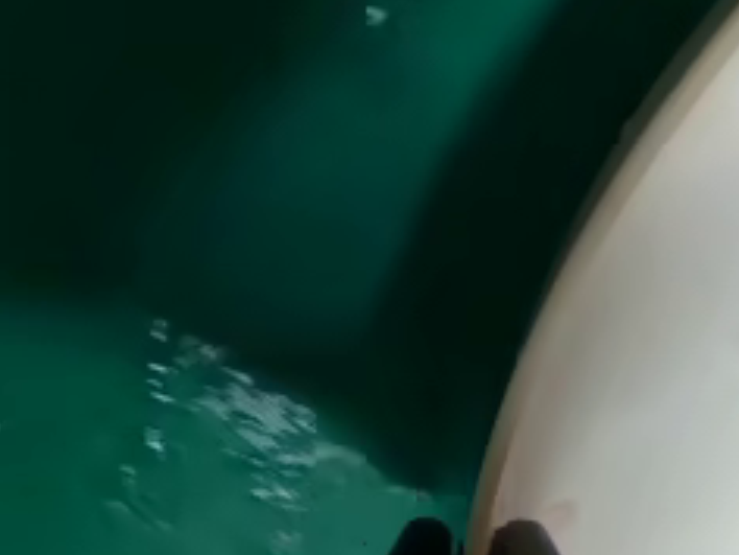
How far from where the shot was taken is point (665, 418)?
9.8 centimetres

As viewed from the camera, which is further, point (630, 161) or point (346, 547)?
point (346, 547)

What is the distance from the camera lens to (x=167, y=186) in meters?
0.088

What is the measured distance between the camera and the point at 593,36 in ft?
0.270

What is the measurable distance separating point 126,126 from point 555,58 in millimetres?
36

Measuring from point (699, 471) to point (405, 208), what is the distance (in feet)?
0.136

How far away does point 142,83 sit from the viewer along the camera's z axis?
8.3 cm

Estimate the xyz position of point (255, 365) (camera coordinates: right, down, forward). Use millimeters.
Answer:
(-10, 8, 96)

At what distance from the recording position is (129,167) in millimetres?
87

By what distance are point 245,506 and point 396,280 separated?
3.0cm

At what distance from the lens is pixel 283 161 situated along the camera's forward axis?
0.282 feet

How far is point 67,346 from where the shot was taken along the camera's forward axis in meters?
0.095

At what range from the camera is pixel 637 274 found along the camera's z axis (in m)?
0.091

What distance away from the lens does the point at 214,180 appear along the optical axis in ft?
0.288

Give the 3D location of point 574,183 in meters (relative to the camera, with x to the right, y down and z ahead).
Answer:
(0.018, -0.008, 0.089)

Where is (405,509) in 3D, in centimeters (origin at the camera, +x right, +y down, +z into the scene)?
(0.4, 2.4, 10.6)

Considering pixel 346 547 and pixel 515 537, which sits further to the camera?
pixel 346 547

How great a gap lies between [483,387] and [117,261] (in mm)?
36
